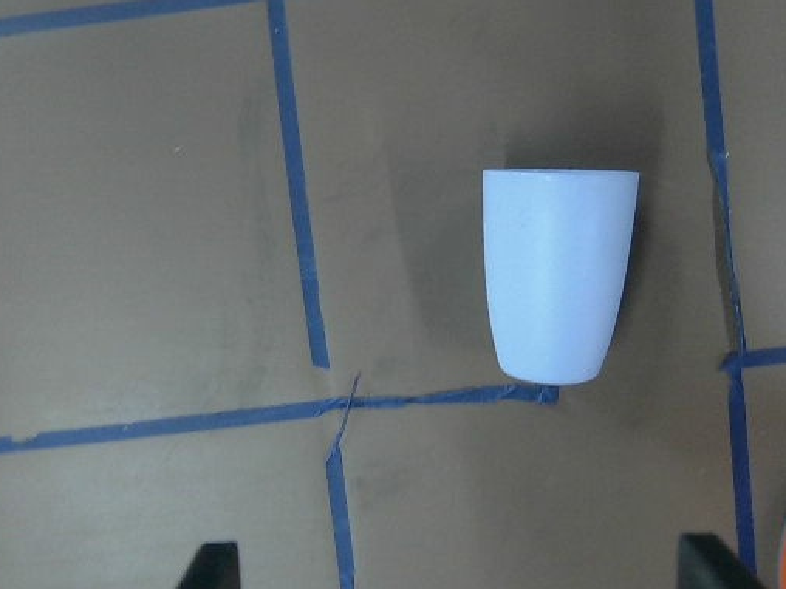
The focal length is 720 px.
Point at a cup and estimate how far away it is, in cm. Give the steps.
Location: (557, 224)
Opposite edges: (560, 169), (560, 384)
Apparent span = 384 - 169 = 215 px
Real span: about 10.8 cm
Distance = focal length * real span / apparent span = 720 * 10.8 / 215 = 36.2 cm
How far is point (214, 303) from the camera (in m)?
0.420
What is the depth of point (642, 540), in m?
0.428
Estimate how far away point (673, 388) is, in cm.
41.9
